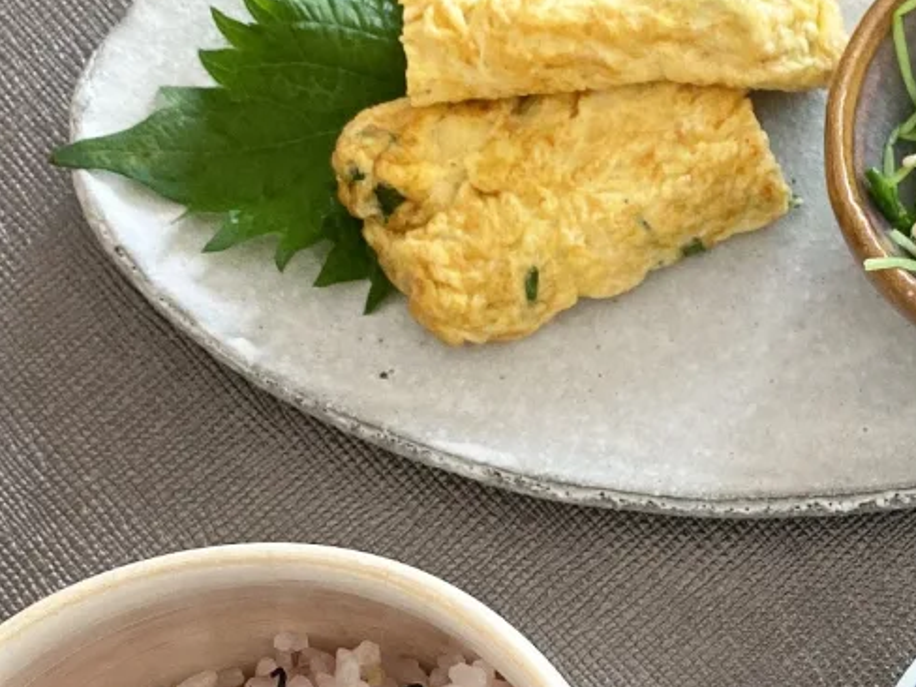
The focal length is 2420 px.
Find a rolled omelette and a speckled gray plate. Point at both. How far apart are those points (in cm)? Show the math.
Rolled omelette: pixel (549, 196), depth ≈ 42.0 cm
Speckled gray plate: pixel (781, 297), depth ≈ 43.2 cm
Difference across the image ≈ 4.4 cm
Depth difference = 43.2 − 42.0 = 1.2 cm
Straight-line distance = √(difference across the image² + depth difference²) = √(4.4² + 1.2²) = 4.6 cm
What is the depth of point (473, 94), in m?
0.422
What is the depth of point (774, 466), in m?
0.424
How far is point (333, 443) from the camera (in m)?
0.433
